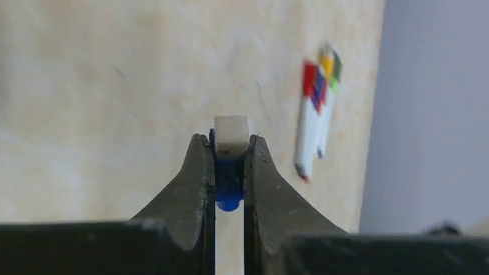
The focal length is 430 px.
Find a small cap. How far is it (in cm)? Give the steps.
Pixel: (231, 137)
Edge pixels: (215, 138), (249, 136)
Size in the image = √((249 - 215)² + (138 - 136)²) = 34 px
Real size ≈ 1.0 cm
Depth = focal length · real size / size in the image = 430 · 1.0 / 34 = 12.6 cm
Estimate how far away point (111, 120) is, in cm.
21.9
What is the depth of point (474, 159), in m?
0.655
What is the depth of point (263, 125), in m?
0.362
